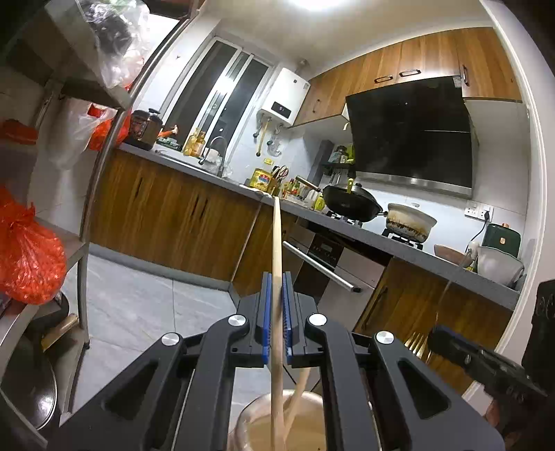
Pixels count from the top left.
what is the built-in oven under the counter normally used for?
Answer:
it's normally used for baking and roasting food.
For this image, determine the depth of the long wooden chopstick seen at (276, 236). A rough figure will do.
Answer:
~6in
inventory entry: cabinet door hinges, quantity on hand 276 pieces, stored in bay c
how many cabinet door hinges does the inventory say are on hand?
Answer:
the inventory lists 276 pieces on hand.
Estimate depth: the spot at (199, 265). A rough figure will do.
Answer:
~57in
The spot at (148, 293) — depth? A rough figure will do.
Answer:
~43in
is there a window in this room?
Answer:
yes, there's a tall window on the wall above the counter.
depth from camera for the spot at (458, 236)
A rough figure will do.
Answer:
~31in
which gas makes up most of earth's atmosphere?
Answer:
nitrogen makes up most of earth's atmosphere.
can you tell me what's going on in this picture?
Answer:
it's a tilted view of a kitchen with wooden cabinets, a grey countertop and metal shelving on the left, with black gripper fingers and a long wooden stick up close.
